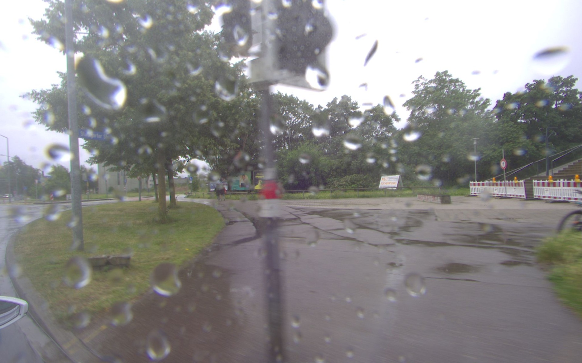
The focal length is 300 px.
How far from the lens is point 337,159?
135 ft

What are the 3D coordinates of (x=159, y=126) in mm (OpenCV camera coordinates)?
(-4841, -2144, 10910)

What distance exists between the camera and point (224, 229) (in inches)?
393

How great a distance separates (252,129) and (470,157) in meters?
28.8

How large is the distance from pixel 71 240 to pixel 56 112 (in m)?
5.91

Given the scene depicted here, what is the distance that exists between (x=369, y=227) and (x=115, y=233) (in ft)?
26.9

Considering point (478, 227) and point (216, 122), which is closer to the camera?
point (478, 227)

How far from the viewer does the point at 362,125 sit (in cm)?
4205

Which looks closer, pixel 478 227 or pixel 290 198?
pixel 290 198

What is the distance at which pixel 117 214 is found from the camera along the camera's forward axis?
663 inches

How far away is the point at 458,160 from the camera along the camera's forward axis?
3625 centimetres

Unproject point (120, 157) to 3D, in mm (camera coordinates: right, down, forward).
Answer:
(-10200, -1674, 17727)

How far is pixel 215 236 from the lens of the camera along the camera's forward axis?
8.52m

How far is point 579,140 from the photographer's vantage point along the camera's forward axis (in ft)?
115

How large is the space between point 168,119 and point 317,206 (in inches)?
411

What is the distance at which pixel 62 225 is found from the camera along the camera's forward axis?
446 inches

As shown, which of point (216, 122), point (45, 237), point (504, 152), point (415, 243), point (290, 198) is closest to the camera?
point (290, 198)

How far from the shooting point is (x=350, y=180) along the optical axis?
121 ft

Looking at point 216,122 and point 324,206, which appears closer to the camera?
point 216,122

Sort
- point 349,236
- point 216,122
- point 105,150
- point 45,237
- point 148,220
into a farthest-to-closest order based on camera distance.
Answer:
point 105,150 → point 148,220 → point 216,122 → point 45,237 → point 349,236

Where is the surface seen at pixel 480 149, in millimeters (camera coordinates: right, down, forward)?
(22647, -4359, 35621)

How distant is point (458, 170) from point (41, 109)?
138 ft

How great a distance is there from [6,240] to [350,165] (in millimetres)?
36666
